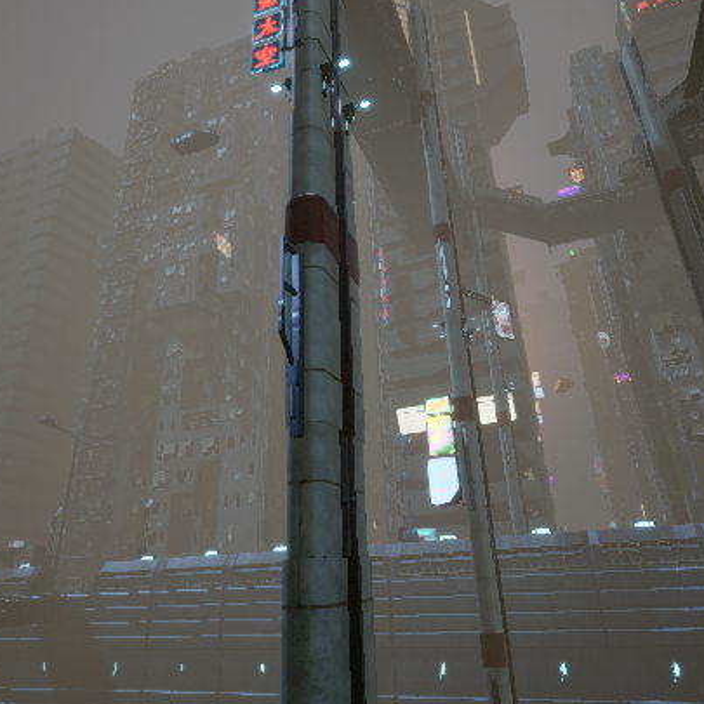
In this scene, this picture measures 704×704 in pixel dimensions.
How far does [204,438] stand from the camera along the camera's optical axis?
61639mm

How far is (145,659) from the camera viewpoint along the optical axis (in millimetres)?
40351

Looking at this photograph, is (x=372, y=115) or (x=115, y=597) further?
(x=115, y=597)

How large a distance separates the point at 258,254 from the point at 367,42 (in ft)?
124

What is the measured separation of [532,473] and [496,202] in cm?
2306

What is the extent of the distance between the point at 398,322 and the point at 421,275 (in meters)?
5.24

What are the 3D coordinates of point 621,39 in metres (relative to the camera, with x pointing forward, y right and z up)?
(58.76, 29.83, 34.79)

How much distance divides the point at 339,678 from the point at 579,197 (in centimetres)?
4419

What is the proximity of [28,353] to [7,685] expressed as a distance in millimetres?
45948

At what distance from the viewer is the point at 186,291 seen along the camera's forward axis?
6561 centimetres

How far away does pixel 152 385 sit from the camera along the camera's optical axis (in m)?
66.8

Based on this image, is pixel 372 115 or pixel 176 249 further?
pixel 176 249

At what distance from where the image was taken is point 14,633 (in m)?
44.9

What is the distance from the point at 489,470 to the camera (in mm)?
48028

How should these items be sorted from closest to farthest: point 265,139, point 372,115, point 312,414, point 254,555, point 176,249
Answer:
1. point 312,414
2. point 372,115
3. point 254,555
4. point 176,249
5. point 265,139

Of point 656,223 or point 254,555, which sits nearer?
point 254,555

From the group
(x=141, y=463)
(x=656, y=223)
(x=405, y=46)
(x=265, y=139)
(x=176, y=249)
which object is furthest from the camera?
(x=265, y=139)

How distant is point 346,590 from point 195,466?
2167 inches

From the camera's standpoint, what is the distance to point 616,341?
63769 millimetres

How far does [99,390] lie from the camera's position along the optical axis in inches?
2741

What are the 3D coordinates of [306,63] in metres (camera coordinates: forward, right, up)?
(12.21, -1.03, 6.57)

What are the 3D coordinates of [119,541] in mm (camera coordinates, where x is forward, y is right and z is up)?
(61189, -24745, -19866)

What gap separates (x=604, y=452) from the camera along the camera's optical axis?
3109 inches
